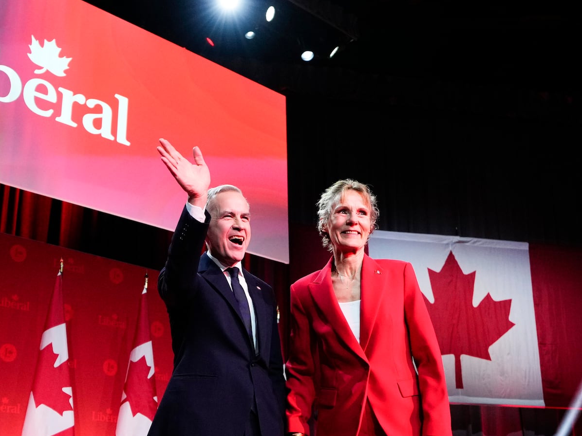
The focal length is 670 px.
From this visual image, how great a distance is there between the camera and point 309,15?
15.2 ft

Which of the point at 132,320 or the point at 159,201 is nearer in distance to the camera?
the point at 159,201

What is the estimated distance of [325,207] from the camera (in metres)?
2.37

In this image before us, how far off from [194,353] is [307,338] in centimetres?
46

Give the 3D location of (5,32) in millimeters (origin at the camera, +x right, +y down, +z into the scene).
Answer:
(-1332, -868, 3089)

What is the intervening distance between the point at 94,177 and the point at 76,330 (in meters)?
1.60

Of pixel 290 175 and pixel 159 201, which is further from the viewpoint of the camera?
pixel 290 175

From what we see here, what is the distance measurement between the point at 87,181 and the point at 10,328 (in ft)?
4.85

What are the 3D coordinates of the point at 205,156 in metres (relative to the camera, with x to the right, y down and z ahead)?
(-0.48, -0.34, 3.74)

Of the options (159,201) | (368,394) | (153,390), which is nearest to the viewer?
(368,394)

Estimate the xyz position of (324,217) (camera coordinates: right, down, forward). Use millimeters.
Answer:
(117, -2, 2354)

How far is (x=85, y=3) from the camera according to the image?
136 inches

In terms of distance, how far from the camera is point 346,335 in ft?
6.67

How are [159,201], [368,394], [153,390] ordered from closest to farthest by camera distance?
[368,394], [159,201], [153,390]

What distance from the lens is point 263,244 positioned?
12.6 feet

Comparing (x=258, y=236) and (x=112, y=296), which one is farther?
(x=112, y=296)

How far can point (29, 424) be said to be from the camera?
12.1ft

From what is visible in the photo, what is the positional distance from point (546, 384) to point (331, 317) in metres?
3.90

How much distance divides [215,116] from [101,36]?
2.52ft

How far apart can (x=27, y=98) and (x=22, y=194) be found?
4.10 ft

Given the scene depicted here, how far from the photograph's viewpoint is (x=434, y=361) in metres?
2.03

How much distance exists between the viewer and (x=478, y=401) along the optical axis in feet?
16.7

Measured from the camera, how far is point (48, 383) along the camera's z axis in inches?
150
